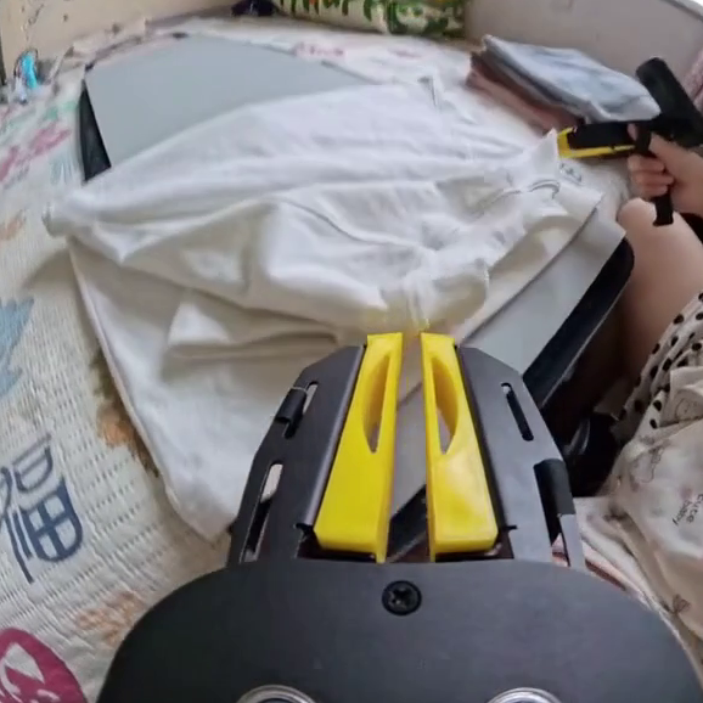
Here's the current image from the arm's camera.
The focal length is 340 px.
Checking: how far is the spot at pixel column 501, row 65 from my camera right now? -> 91.1 cm
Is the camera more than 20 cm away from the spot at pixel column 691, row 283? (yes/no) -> Yes
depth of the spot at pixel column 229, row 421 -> 32.2 cm
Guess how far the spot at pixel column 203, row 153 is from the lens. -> 49.6 cm
